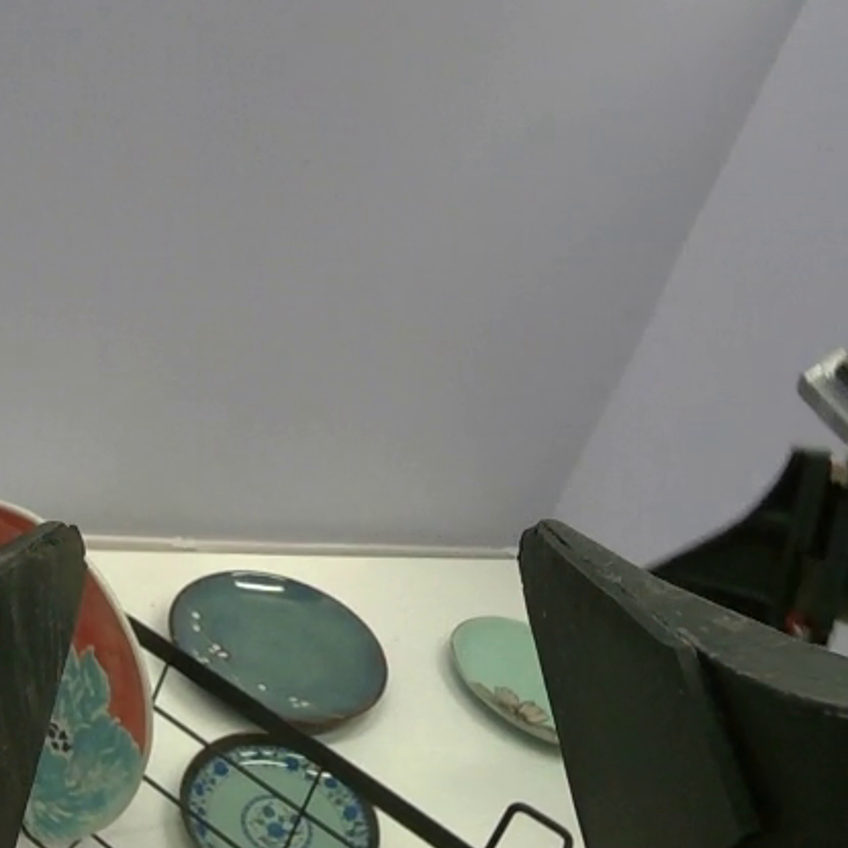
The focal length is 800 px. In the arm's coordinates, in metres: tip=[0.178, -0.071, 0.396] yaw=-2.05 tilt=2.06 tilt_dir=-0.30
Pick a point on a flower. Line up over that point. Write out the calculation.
Flower: pixel (88, 773)
Spot straight below the gripper: below the image
Error right in the image ~ -0.042 m
Error up in the image ~ 0.208 m
Image right, in the arm's axes = (cos(yaw), sin(yaw)) = (cos(-2.05), sin(-2.05)) = (-0.461, -0.887)
Image up, in the arm's axes = (-sin(yaw), cos(yaw)) = (0.887, -0.461)
Move = error right * image right + error up * image up = -0.042 * (-0.461, -0.887) + 0.208 * (0.887, -0.461) = (0.204, -0.059) m
Target = tip + move = (0.178, -0.071) + (0.204, -0.059) = (0.382, -0.130) m
Distance to move = sqrt(0.204**2 + (-0.059)**2) = 0.212 m
Lined up to begin with (within 0.02 m)? 0.212 >= 0.02, so no
